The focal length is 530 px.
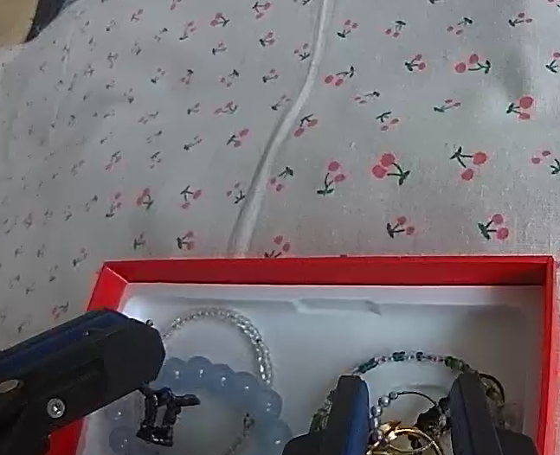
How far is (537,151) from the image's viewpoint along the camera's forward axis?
0.197 metres

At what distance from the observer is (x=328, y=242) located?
23.3 centimetres

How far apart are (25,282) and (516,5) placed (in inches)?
14.23

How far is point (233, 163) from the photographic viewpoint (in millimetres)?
295

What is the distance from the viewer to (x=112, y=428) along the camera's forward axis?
7.49 inches

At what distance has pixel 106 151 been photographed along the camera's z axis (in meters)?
0.377

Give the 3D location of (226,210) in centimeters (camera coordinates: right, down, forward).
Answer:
(-2.8, -0.9, 27.7)

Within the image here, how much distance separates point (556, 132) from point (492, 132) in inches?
1.10

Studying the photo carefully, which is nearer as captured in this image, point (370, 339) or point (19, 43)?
point (370, 339)

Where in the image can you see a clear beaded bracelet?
(228,318)

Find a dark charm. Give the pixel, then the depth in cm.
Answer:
(163, 413), 18.1 cm

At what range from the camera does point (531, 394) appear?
12.6 centimetres

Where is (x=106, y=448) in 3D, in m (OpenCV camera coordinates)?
(-0.072, 0.083, 0.190)

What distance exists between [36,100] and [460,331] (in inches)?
20.10

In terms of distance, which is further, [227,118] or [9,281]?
[9,281]

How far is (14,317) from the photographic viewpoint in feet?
1.116

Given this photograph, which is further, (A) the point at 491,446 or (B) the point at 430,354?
(B) the point at 430,354

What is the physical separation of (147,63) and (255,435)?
0.322 m

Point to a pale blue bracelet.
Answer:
(202, 383)

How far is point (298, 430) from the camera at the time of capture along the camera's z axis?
0.161 metres
